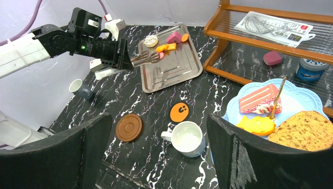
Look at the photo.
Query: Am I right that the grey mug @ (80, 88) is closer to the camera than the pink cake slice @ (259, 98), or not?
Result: No
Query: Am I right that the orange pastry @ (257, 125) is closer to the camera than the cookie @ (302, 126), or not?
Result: No
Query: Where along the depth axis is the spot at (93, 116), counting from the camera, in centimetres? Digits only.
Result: 74.1
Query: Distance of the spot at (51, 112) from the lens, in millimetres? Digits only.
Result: 845
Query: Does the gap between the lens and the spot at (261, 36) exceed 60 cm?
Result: No
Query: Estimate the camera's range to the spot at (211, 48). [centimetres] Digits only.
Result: 71.5
